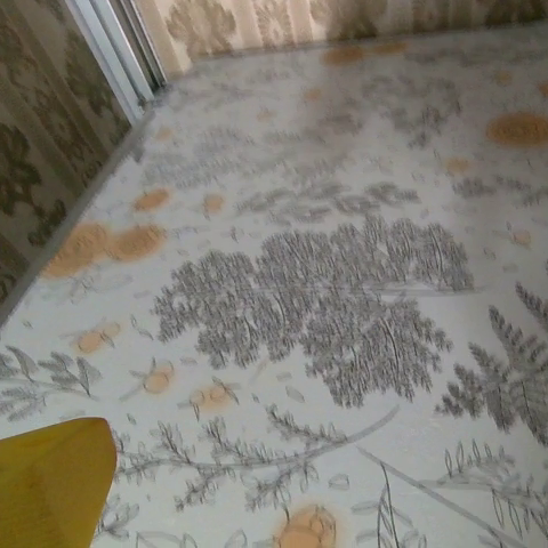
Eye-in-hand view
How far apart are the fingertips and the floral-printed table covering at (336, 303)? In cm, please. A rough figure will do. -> 11 cm
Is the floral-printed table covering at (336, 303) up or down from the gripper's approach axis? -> down
